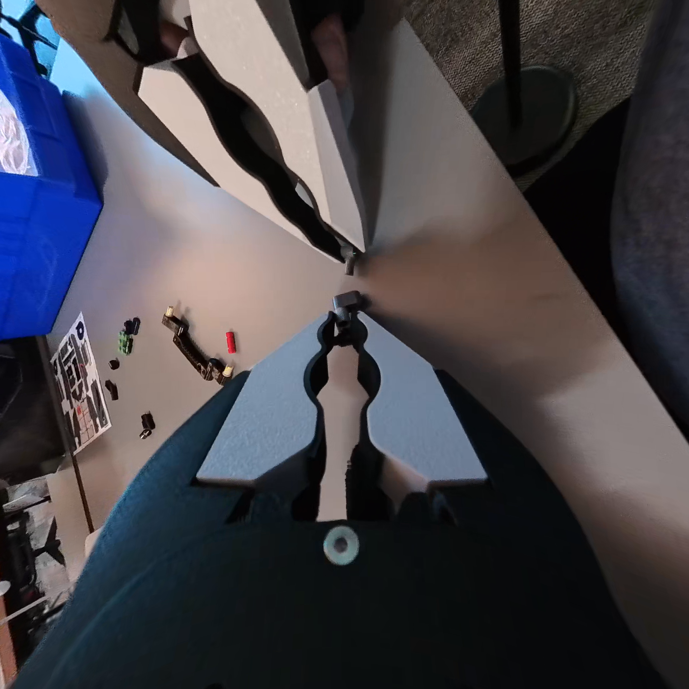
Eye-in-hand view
**Question:** i need the depth for the point at (x=597, y=124)
(in millimeters)
**Answer:** It's roughly 188 mm from the lens.

**Question:** What's the spatial distance between the point at (x=88, y=8) and the point at (x=597, y=124), in millimeters?
**Answer:** Somewhere around 266 mm.

**Question:** Find the depth of the point at (x=90, y=515). (in millimeters)
**Answer:** Its depth is about 394 mm.

